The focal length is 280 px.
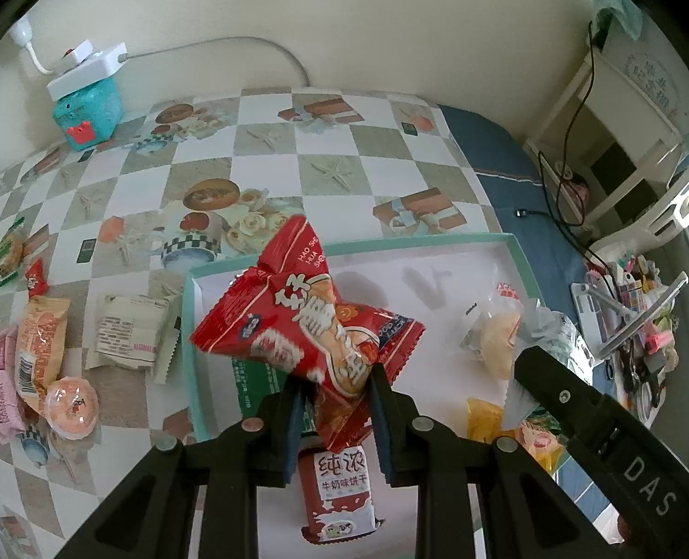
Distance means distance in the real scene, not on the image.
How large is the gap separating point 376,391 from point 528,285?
0.228 metres

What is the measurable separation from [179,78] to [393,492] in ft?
1.676

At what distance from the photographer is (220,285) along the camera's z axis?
19.2cm

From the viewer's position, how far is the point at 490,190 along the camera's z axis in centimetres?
31.6

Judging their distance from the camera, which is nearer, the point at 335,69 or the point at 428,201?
the point at 428,201

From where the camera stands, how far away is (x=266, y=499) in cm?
13.9

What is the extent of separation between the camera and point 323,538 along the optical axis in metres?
0.115

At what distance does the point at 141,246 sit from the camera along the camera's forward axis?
0.195 m

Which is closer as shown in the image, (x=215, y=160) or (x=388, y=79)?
(x=215, y=160)

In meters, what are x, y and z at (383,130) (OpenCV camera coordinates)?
(0.049, -0.187, 0.317)

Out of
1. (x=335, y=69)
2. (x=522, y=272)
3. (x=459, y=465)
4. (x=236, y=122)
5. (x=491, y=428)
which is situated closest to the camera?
(x=459, y=465)

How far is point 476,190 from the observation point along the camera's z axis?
305mm

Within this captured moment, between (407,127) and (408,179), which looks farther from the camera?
(407,127)

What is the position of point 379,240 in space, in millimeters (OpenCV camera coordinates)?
(26, -29, 209)

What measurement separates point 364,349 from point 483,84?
1.660ft

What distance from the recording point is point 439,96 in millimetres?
387

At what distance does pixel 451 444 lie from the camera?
6.3cm

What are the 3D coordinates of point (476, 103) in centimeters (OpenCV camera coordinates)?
(23.9, -32.1, 40.0)

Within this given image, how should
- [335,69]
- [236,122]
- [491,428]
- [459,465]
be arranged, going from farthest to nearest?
[335,69]
[236,122]
[491,428]
[459,465]

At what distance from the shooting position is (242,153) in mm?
258

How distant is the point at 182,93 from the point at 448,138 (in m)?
0.380

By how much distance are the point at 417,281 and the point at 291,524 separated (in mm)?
212

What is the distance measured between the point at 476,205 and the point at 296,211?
7.96 inches
